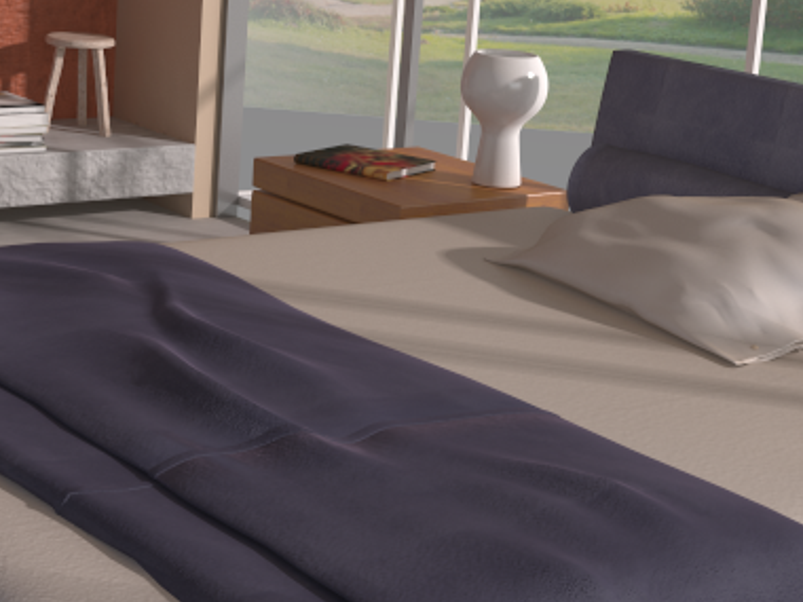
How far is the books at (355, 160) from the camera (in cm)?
493.3
